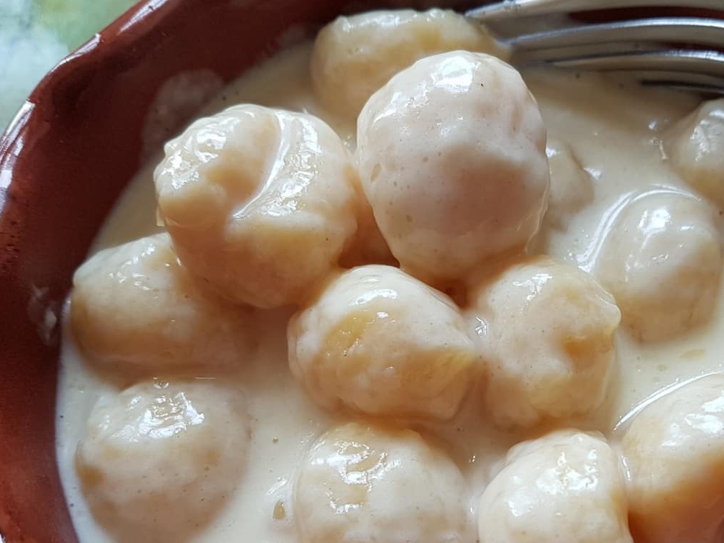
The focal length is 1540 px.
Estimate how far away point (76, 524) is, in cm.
25.3
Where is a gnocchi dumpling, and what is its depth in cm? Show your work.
Pixel: (453, 164)
Edge pixels: (453, 53), (455, 281)
Apparent size = sqrt((455 - 453)^2 + (281 - 53)^2) = 228 px
True size: about 3.6 cm
Distance from the camera = focal length * true size / apparent size = 1540 * 3.6 / 228 = 24.3 cm
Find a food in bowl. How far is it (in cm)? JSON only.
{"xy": [485, 419], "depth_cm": 25.2}
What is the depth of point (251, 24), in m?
0.28
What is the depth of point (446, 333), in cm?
23.7
